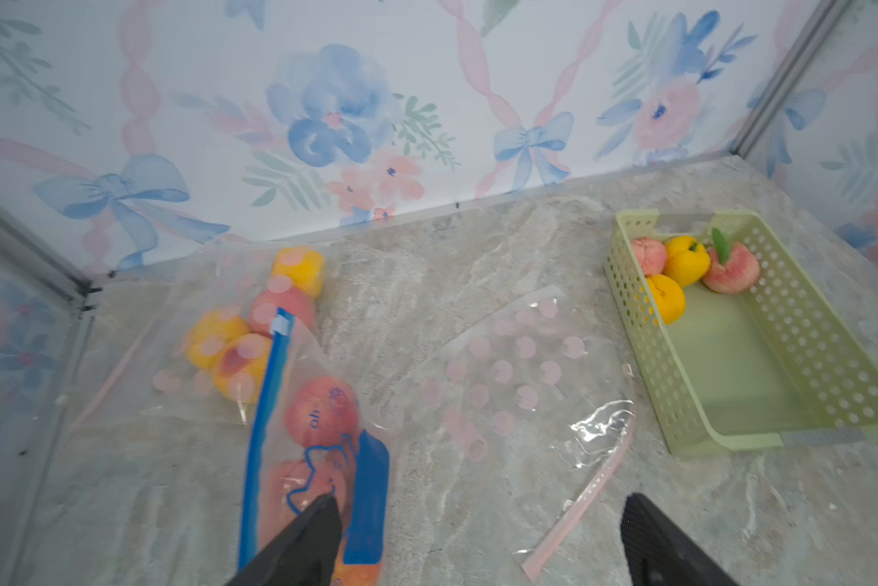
side offset from the fingertips to the pink zipper strip at (x=578, y=504): 0.094 m right
side offset from the fingertips to the filled blue-zipper bag at (x=318, y=409): 0.127 m left
the filled blue-zipper bag at (x=318, y=409) depth along approach from the jaw tips: 0.142 m
the pink zipper strip at (x=578, y=504) offset from fingertips along pointing direction: 0.160 m
